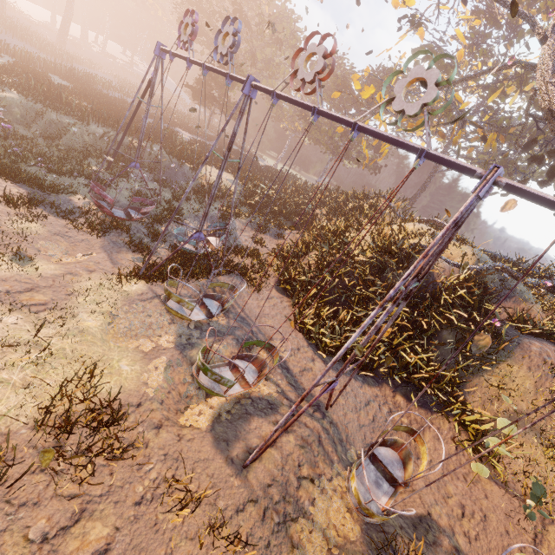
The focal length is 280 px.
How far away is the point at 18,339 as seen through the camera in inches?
208

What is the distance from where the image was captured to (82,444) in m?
4.45

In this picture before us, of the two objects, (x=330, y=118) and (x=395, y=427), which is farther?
(x=395, y=427)

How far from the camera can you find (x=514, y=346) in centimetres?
991

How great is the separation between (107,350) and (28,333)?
147 cm

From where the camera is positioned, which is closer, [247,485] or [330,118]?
[247,485]

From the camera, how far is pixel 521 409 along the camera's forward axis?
889cm

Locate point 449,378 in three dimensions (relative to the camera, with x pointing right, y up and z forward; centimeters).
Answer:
(581, -341, 936)

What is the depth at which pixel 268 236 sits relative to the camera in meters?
17.5

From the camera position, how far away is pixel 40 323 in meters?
5.87

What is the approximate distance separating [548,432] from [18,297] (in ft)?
48.9

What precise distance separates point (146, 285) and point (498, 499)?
1115 cm

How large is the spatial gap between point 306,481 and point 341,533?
3.53ft

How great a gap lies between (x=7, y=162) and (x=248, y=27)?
39707mm

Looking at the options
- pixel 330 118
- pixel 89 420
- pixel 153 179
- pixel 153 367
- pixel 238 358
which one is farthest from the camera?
pixel 153 179

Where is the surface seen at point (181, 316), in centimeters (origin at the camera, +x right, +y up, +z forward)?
(-258, -104, 746)

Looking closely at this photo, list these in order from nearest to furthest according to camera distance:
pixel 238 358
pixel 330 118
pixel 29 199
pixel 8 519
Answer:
1. pixel 8 519
2. pixel 330 118
3. pixel 238 358
4. pixel 29 199

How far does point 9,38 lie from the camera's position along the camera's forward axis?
32.8 m

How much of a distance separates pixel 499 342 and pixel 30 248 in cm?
1548

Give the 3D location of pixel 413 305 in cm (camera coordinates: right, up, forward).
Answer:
(524, -109, 1072)

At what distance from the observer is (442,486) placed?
7.36m

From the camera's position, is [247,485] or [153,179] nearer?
[247,485]

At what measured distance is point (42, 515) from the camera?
143 inches
